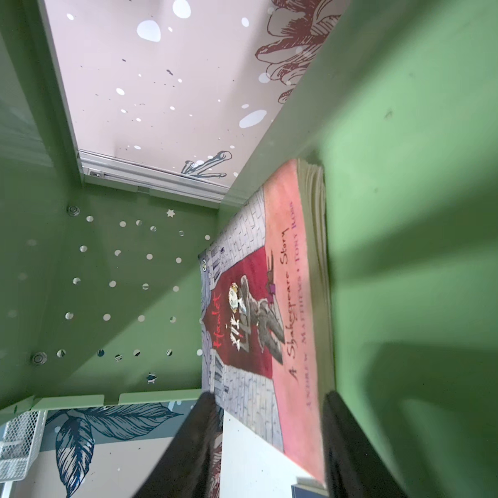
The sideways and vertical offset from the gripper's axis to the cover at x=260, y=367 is 0.003 meters left and 0.046 meters down.
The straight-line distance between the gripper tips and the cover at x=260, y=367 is 0.071 meters.
